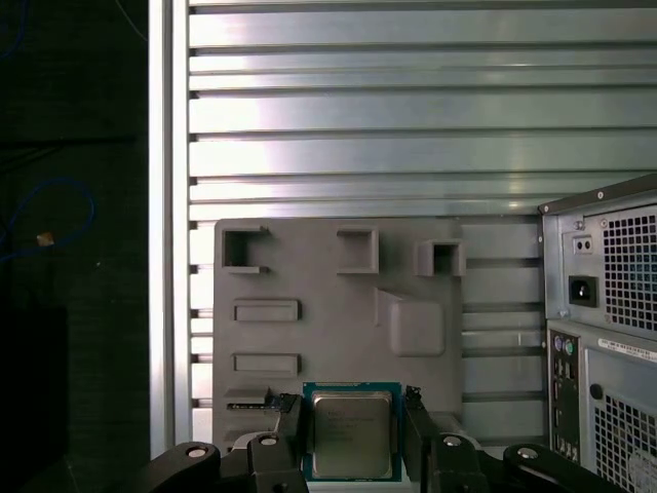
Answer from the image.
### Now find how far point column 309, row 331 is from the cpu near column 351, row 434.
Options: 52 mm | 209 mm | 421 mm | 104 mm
209 mm

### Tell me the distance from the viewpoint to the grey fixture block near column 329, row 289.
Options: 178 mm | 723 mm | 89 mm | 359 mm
359 mm

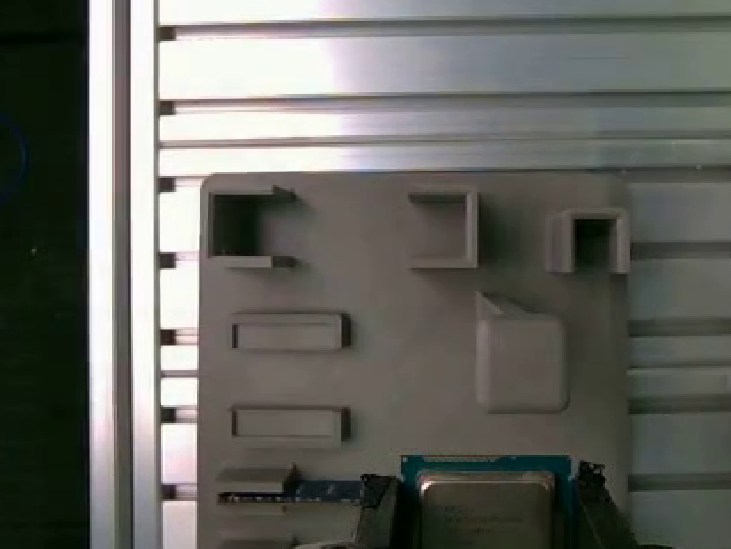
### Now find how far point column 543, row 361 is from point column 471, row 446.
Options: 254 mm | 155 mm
155 mm

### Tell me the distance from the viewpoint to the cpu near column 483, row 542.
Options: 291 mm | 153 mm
153 mm

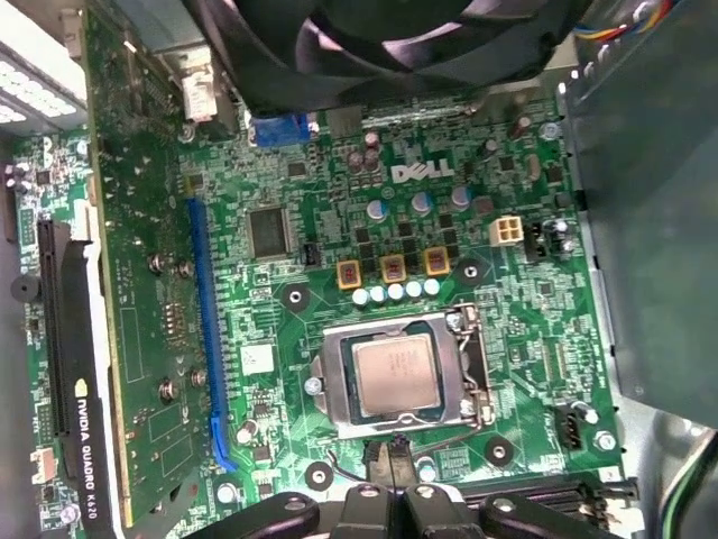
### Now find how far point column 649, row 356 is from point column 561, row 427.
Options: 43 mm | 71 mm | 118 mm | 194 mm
43 mm

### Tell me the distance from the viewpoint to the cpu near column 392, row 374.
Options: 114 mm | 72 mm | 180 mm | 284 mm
180 mm

